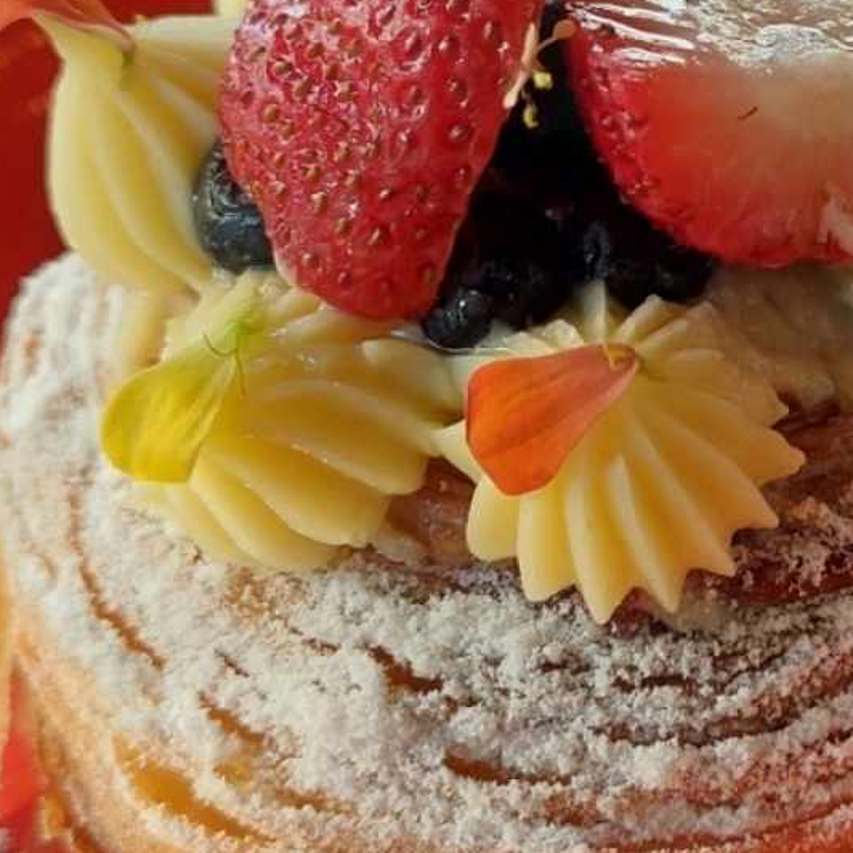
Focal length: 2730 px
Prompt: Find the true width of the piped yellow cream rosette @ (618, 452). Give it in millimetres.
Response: roughly 24 millimetres

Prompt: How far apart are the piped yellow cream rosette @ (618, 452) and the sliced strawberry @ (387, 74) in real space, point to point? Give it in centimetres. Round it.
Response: roughly 3 centimetres

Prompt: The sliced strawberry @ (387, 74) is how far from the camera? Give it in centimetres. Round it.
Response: roughly 20 centimetres

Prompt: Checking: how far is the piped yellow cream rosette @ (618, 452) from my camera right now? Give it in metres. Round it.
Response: roughly 0.20 metres

